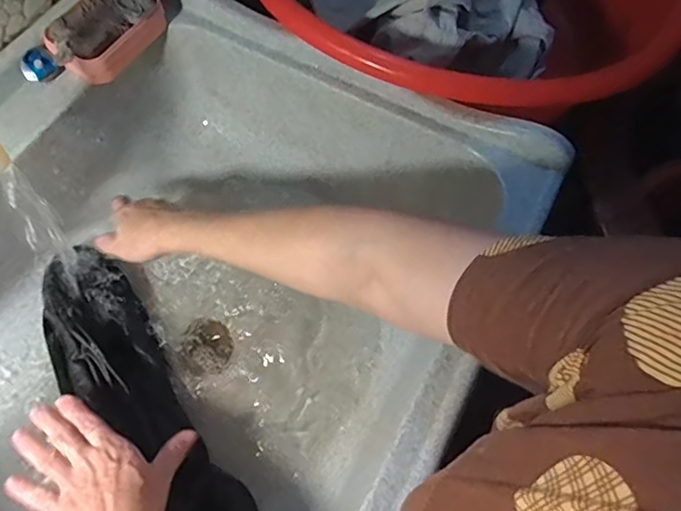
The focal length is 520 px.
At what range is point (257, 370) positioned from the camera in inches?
23.35

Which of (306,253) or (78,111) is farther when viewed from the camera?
(78,111)

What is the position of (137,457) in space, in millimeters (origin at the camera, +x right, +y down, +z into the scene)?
(-178, 175, 456)

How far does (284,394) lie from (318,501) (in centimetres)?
11.0

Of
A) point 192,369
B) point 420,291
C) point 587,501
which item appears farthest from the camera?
point 192,369

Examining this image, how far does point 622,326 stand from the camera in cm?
23.9

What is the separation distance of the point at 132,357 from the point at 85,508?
0.579ft

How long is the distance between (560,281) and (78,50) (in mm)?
493

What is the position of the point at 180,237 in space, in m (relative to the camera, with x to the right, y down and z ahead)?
(-0.151, -0.017, 0.471)

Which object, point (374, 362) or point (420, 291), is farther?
point (374, 362)

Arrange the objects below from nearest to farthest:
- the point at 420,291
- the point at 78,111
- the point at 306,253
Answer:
the point at 420,291
the point at 306,253
the point at 78,111

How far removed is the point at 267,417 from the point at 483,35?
49.8 centimetres

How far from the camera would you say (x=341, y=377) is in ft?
1.951

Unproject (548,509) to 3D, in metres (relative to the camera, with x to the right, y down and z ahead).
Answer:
(0.087, 0.107, 0.244)

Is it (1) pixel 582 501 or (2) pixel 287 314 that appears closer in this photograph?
(1) pixel 582 501

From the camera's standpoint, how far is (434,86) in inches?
19.48

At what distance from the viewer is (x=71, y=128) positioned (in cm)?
53.3

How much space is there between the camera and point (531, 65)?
617 millimetres

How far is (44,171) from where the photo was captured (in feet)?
1.740

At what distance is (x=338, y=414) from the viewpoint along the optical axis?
58.2 cm

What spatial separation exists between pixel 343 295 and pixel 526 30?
414 mm

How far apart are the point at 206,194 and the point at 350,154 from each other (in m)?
0.202

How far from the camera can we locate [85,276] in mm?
572
